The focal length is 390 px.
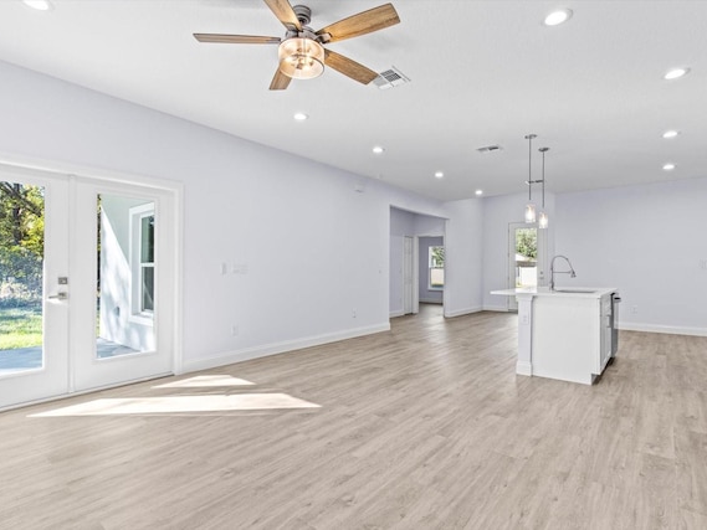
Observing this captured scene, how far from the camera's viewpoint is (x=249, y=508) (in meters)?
2.00

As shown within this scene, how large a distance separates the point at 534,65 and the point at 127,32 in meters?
3.07

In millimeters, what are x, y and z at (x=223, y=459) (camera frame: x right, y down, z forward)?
(-837, 1248, 2492)

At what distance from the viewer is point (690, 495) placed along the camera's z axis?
213cm

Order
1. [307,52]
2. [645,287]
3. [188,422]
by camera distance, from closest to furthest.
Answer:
[307,52] → [188,422] → [645,287]

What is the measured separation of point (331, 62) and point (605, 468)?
310cm

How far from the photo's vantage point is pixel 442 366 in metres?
4.83

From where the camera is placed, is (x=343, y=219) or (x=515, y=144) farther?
(x=343, y=219)

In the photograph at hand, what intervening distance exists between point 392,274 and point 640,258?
16.7 feet

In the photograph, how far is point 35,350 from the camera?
3.43 metres

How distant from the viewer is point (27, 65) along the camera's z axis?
10.6 feet

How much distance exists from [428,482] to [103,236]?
12.0 feet

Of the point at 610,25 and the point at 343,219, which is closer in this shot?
the point at 610,25

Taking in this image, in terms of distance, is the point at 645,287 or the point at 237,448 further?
the point at 645,287

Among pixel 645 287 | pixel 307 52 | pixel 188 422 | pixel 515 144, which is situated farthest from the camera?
pixel 645 287

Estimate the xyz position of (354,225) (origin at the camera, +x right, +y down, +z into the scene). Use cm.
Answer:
(2, -69, 678)

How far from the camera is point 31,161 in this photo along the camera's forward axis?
3.33 meters

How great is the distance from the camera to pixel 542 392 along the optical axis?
152 inches

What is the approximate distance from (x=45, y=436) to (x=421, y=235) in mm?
8759

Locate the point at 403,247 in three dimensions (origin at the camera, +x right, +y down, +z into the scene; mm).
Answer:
(1271, -449, 10070)

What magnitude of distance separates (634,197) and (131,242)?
8.60 metres

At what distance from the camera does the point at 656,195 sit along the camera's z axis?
7.40 meters

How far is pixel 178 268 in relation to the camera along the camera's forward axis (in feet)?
14.3
